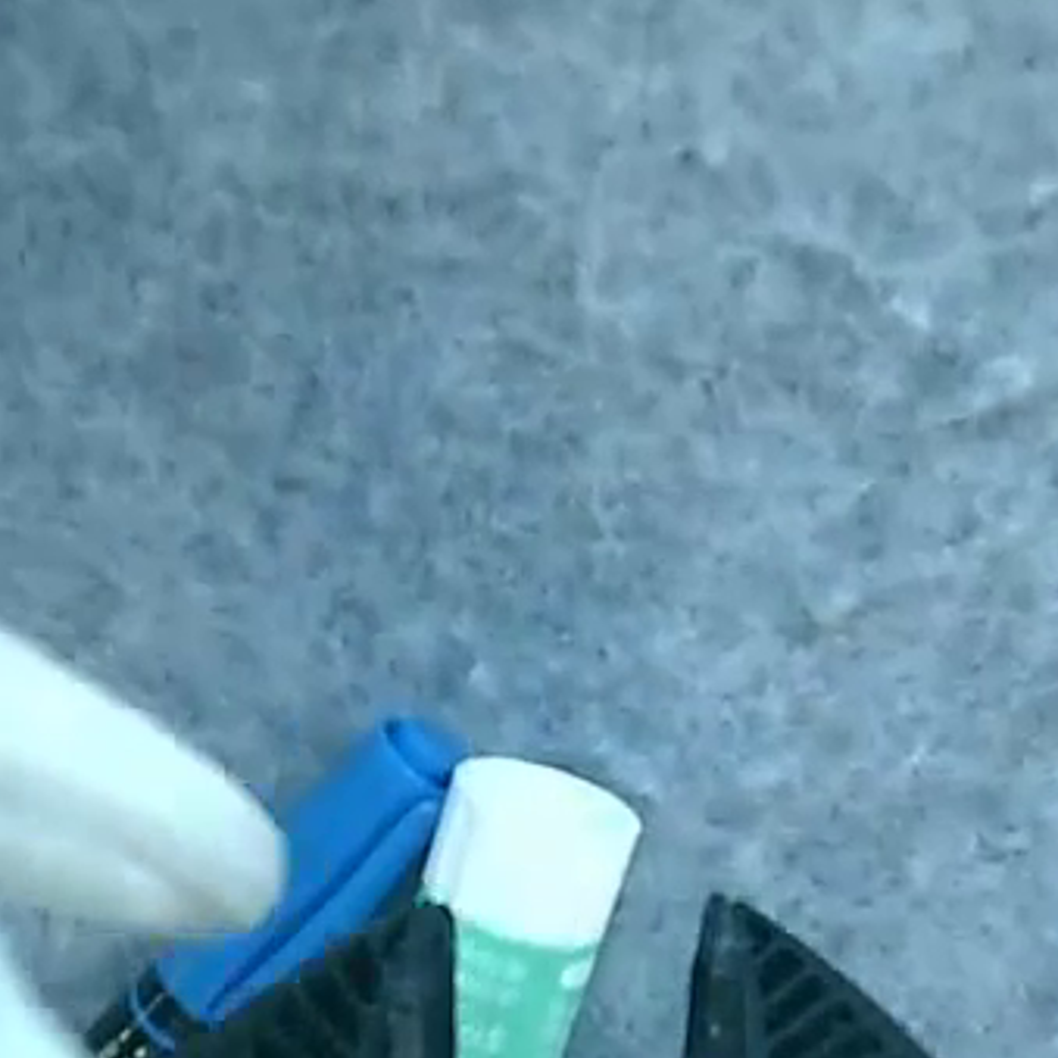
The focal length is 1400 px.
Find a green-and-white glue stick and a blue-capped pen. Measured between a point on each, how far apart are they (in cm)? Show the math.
Green-and-white glue stick: at (529, 862), depth ≈ 14.1 cm
Blue-capped pen: at (360, 825), depth ≈ 14.9 cm
Gap in the image plane ≈ 1.8 cm
Depth gap = 14.9 - 14.1 = 0.8 cm
Total distance = √(gap in the image plane² + depth gap²) = √(1.8² + 0.8²) = 2.0 cm
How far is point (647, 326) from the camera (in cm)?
14.6
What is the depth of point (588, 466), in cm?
14.9
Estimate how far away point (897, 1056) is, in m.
0.106
